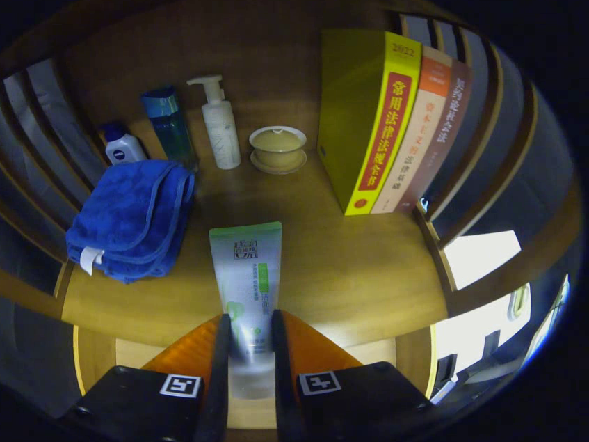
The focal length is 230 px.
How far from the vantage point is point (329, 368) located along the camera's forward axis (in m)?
0.073

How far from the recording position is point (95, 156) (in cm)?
27.2

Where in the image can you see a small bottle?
(120, 147)

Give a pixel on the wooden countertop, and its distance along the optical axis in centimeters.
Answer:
(357, 275), 25.8 centimeters

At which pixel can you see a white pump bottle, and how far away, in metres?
[220, 124], 0.293 metres

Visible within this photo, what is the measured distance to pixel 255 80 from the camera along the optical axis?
267 millimetres

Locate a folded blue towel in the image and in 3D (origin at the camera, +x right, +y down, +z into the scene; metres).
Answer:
[133, 221], at (-0.178, -0.001, 0.210)

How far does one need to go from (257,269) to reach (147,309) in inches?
7.33

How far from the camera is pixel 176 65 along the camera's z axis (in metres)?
0.213

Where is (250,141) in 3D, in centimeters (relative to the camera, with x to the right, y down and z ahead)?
(-6.3, -14.1, 32.8)

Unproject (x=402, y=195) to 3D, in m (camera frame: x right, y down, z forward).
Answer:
(0.151, -0.041, 0.288)

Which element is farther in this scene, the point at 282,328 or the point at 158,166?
the point at 158,166

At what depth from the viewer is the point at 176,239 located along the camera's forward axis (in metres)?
0.248

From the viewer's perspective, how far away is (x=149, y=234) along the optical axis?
218 mm

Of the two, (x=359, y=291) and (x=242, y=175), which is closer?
(x=359, y=291)

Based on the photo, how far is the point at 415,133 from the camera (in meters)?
0.197

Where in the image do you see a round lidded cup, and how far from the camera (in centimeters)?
[277,147], 31.4 centimeters

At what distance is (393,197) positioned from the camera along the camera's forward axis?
29.1cm

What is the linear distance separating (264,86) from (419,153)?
0.236 meters

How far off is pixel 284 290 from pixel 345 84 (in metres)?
0.277

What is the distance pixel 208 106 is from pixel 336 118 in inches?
7.04

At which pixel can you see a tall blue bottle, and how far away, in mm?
(168, 127), 262 mm

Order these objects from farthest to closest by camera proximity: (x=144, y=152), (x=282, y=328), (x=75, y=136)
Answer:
1. (x=144, y=152)
2. (x=75, y=136)
3. (x=282, y=328)
